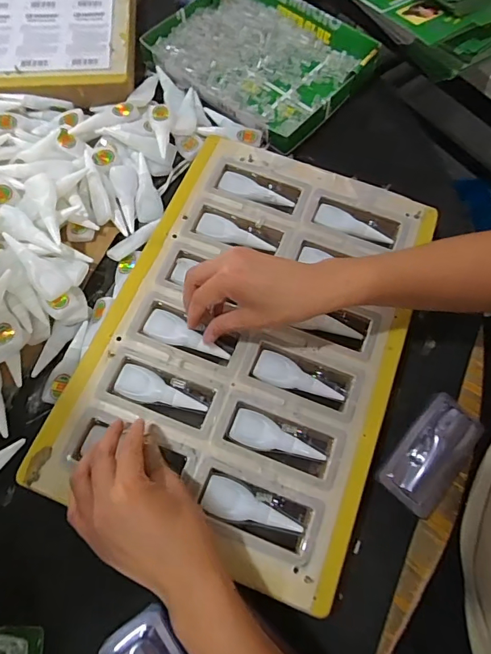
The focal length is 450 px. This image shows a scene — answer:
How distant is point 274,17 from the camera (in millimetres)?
647

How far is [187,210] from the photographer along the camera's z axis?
48.4 centimetres

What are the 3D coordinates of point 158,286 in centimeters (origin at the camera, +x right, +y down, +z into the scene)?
(-8.6, -4.0, 44.7)

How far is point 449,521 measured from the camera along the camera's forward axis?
1.384ft

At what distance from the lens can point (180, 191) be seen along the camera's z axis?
0.49 m

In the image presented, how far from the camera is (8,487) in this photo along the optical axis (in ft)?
1.33

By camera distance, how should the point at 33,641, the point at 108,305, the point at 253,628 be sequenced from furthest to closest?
the point at 108,305 > the point at 33,641 > the point at 253,628

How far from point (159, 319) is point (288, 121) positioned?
326mm

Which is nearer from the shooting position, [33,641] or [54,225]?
[33,641]

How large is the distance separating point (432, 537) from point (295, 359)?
206mm

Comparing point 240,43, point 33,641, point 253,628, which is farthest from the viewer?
point 240,43

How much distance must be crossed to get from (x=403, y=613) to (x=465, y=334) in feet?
0.90

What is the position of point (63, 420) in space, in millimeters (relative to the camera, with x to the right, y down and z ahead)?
(-161, 83, 398)

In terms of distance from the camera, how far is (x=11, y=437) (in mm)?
414

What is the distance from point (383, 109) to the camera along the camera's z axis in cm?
60.3

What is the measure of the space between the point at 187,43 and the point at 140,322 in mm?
428

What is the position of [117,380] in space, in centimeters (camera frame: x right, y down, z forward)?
(-11.9, 5.0, 41.8)

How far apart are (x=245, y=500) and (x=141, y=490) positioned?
0.11 meters

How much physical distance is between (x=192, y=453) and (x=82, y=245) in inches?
10.44

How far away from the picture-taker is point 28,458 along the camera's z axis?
382mm

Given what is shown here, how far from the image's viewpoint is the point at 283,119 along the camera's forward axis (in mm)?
585

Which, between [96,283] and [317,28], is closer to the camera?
[96,283]

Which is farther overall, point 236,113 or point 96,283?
point 236,113
